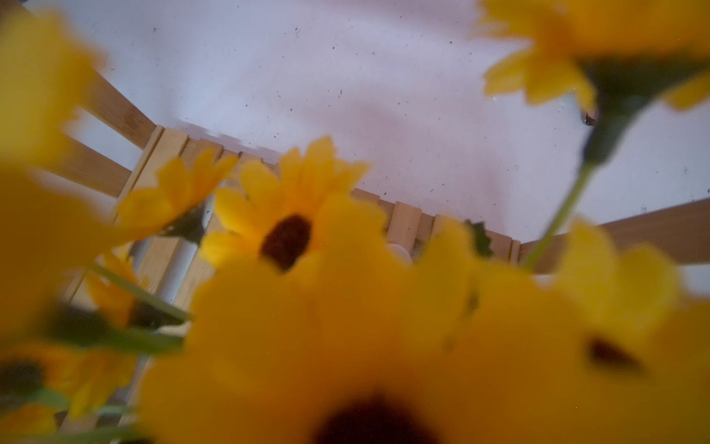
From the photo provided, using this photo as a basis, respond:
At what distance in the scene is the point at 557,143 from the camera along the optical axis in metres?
0.214

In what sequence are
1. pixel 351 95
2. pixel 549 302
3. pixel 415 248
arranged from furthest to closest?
1. pixel 351 95
2. pixel 415 248
3. pixel 549 302

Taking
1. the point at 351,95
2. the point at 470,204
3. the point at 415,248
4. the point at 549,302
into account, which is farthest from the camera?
the point at 351,95

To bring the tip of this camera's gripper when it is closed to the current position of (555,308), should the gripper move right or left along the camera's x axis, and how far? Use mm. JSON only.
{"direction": "right", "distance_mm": 31}

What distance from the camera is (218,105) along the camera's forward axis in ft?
0.736

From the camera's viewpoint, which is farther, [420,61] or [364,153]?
[420,61]

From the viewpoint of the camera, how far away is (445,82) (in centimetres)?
22.9

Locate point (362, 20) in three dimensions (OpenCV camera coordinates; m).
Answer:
(0.020, -0.186, 0.246)

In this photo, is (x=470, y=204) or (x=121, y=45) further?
(x=121, y=45)

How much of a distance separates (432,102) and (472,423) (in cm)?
23.7

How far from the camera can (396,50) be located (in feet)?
0.781

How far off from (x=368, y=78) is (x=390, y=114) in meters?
0.040

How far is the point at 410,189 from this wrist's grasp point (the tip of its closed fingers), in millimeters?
145

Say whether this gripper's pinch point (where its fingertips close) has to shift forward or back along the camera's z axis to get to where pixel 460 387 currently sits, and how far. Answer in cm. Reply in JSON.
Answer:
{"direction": "back", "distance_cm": 5.9}

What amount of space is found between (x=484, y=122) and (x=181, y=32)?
29.9 centimetres

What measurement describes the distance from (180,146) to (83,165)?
57 millimetres

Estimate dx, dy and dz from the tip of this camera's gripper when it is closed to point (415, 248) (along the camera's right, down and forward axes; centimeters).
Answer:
(5.2, -3.3, 8.4)

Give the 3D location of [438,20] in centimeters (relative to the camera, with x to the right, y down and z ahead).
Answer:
(9.5, -18.6, 24.6)

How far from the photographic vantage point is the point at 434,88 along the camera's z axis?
0.228 metres

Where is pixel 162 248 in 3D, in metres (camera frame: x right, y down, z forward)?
(-0.129, 0.018, 0.177)

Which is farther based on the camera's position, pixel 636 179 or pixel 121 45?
pixel 121 45

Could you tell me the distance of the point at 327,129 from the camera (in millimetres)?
219

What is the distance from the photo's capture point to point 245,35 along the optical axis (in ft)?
0.795

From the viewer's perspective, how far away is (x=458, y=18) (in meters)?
0.247

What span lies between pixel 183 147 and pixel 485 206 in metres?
0.245

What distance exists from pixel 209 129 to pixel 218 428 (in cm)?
23.4

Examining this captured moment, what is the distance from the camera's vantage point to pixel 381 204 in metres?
0.186
